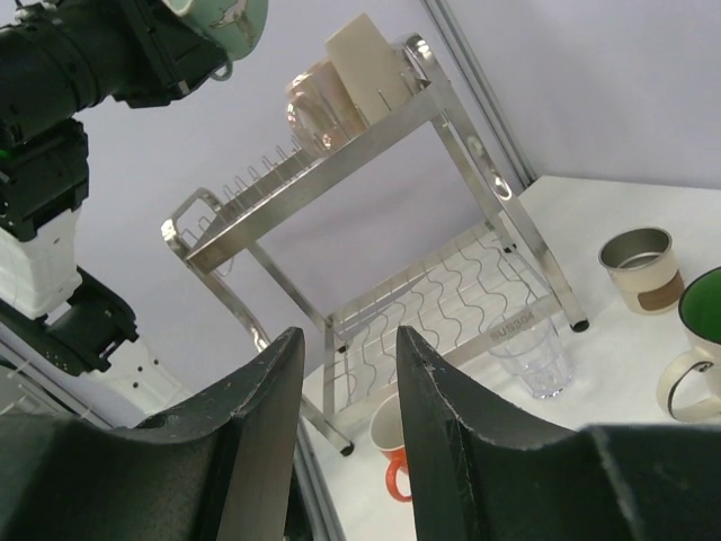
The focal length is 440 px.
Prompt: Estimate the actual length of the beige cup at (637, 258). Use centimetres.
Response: approx. 10.4 centimetres

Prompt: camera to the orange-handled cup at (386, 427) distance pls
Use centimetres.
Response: approx. 53.5 centimetres

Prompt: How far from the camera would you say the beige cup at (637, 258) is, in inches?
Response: approx. 21.4 inches

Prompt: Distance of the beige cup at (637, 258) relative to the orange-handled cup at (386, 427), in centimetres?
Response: approx. 37.4 centimetres

